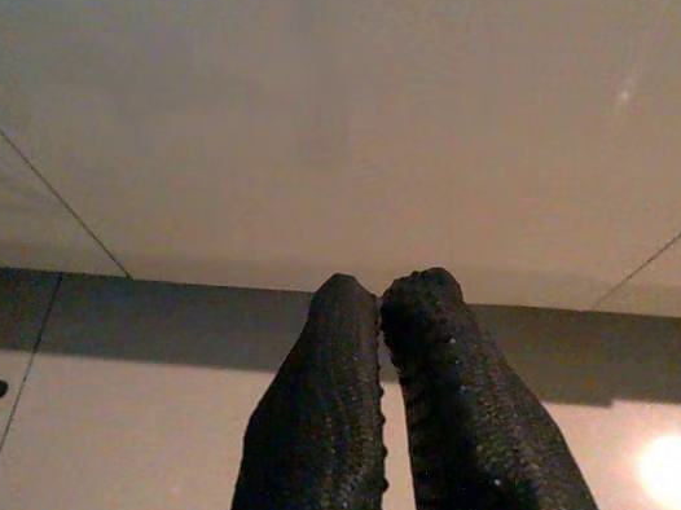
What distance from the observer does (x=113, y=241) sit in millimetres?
632

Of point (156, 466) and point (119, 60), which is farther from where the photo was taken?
point (156, 466)

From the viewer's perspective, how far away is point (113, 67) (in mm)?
365

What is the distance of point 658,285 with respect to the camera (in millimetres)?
603

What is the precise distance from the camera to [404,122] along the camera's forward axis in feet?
1.258

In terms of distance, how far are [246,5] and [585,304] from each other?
0.573 meters

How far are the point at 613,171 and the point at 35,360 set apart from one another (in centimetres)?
72.5

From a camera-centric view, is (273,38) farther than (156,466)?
No

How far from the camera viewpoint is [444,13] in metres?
0.295

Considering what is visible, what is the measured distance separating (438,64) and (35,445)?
66.2 centimetres

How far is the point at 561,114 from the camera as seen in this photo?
360mm

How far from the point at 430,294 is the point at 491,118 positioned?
1.033 feet

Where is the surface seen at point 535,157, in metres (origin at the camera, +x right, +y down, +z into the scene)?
(0.153, -0.077, 0.407)

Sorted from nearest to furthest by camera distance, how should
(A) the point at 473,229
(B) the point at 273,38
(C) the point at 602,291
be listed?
(B) the point at 273,38, (A) the point at 473,229, (C) the point at 602,291

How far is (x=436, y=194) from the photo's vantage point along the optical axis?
469mm

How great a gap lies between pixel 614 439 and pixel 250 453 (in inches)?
28.28

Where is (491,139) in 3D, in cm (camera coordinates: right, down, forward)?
(11.4, -8.8, 39.2)

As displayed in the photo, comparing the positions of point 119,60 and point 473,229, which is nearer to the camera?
point 119,60

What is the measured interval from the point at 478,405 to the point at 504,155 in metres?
0.376

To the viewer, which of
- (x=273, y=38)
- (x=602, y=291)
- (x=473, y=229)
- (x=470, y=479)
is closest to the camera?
(x=470, y=479)

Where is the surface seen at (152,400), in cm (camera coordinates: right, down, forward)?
(-24.5, 18.9, 67.8)

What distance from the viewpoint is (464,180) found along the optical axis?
445mm

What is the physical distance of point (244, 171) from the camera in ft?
1.538
